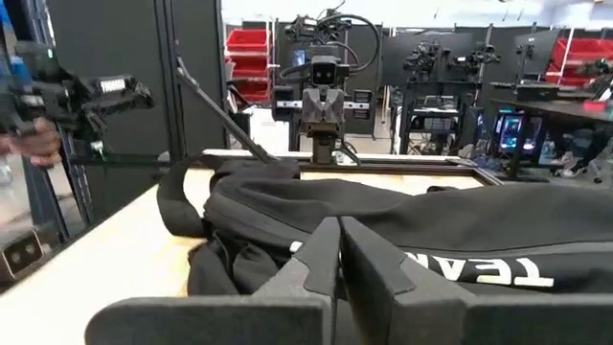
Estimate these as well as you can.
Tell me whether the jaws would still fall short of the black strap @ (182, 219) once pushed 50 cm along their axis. no
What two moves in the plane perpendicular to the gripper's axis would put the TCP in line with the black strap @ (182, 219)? left 17.6 cm, down 14.1 cm
